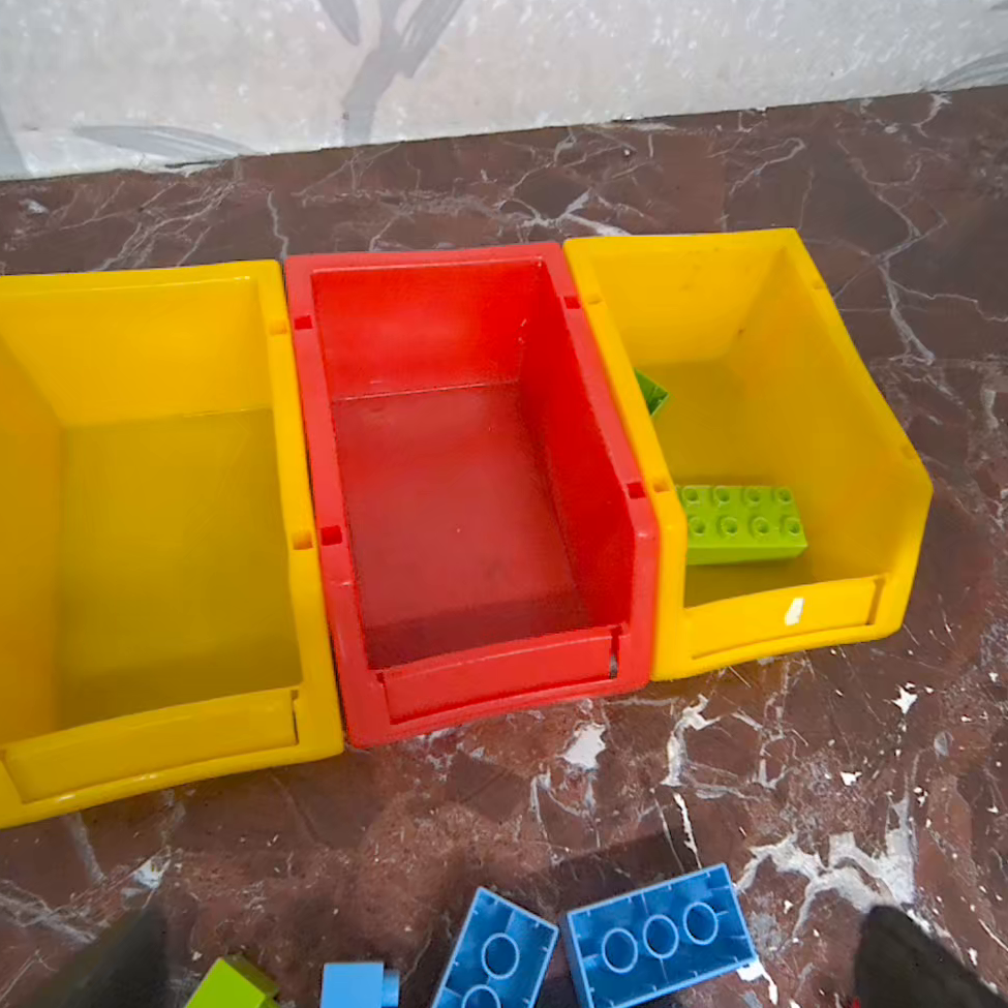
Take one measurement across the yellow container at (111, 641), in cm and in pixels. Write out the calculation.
Physical size ~ 18.3 cm
Edge pixels: (64, 276), (131, 794)
Size in pixels = sqrt((131 - 64)**2 + (794 - 276)**2) = 522 px
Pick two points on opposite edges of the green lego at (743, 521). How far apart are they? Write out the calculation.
Physical size ~ 3.5 cm
Edge pixels: (741, 486), (746, 561)
Size in pixels = sqrt((746 - 741)**2 + (561 - 486)**2) = 75 px
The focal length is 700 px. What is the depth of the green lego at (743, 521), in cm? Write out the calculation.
Depth = focal length * physical size / size in pixels = 700 * 3.5 / 75 = 32.7 cm
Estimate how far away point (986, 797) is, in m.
0.313
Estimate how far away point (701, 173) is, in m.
0.470
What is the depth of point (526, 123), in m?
0.484
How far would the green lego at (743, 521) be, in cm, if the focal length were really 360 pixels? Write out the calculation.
Depth = focal length * physical size / size in pixels = 360 * 3.5 / 75 = 16.8 cm
